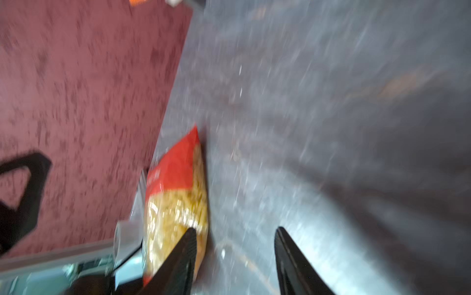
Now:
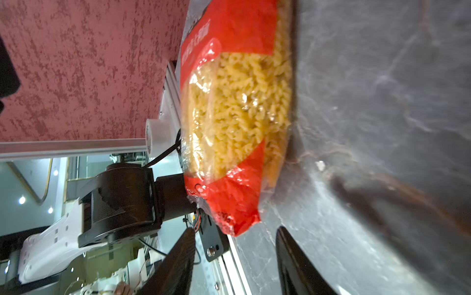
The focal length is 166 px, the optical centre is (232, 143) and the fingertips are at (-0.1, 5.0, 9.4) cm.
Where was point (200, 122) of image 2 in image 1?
[154, 230]
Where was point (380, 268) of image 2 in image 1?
out of view
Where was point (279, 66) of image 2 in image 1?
[197, 192]
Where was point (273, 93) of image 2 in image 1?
[196, 208]
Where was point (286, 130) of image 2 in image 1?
[205, 230]
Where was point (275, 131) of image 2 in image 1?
[199, 232]
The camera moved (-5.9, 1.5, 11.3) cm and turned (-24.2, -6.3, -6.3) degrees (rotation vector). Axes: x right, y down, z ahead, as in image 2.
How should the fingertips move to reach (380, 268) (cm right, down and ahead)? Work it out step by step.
Same point in image 1: out of view, so can't triangulate
Depth by eye ≈ 9.3 cm
Right of the camera ≈ 8.4 cm
Down from the camera ≈ 6.6 cm
Offset = (right, down, depth) - fingertips = (8.4, 6.6, 9.3) - (-0.1, 5.0, 9.4) = (8.5, 1.6, -0.1) cm
If I closed now, would that point be between the fingertips? no
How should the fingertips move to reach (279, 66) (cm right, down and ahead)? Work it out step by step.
Same point in image 1: (197, 192)
Lens distortion: small
Corrected for the turn = (197, 192) rotated by (24.2, 6.3, 6.3) degrees = (216, 117)
Disparity in x = 216 - 279 = -63 px
Pixels from centre = 216 - 232 = -16 px
Depth = (focal length × move right - pixels from centre × move ahead) / disparity = (166 × (-5.9) - (-16) × 11.3) / (-63) = (-979.4 - (-180.8)) / (-63) = -798.6 / (-63) = 12.7 cm
Right of the camera ≈ 3.6 cm
Down from the camera ≈ -5.5 cm
Offset = (right, down, depth) - fingertips = (3.6, -5.5, 12.7) - (-0.1, 5.0, 9.4) = (3.7, -10.5, 3.3) cm
If I closed now, would that point be between the fingertips? no
